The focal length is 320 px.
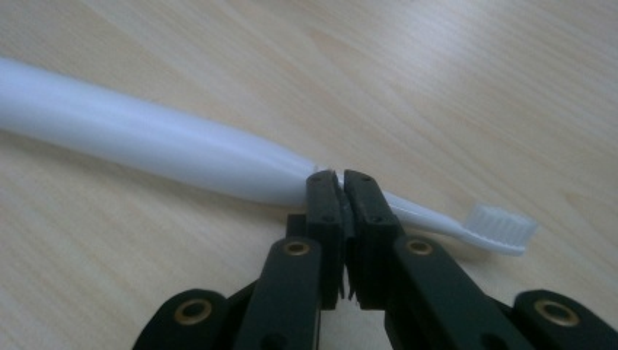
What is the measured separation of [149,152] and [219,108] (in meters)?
0.057

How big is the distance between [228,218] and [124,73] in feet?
0.287

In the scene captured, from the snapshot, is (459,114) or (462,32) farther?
(462,32)

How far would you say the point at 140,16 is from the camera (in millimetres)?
158

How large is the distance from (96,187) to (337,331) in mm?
105

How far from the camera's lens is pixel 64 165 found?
12.2 centimetres

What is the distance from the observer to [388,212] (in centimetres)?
7.8

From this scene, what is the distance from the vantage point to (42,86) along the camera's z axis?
9.2 centimetres

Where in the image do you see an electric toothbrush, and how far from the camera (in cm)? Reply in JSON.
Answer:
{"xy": [159, 149], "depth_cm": 9.1}

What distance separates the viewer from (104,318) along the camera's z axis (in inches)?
4.09

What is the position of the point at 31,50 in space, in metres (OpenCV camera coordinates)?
(-0.124, -0.056, 0.141)

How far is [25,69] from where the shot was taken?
0.095m

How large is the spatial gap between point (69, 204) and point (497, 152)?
0.187m

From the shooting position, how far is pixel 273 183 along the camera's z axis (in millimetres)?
94

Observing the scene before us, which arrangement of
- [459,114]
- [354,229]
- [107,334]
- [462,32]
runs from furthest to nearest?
[462,32] > [459,114] > [107,334] > [354,229]

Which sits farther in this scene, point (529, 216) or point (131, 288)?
point (529, 216)

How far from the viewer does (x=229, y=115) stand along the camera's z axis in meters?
0.142

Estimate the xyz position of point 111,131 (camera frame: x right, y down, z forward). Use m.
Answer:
(-0.057, -0.012, 0.091)
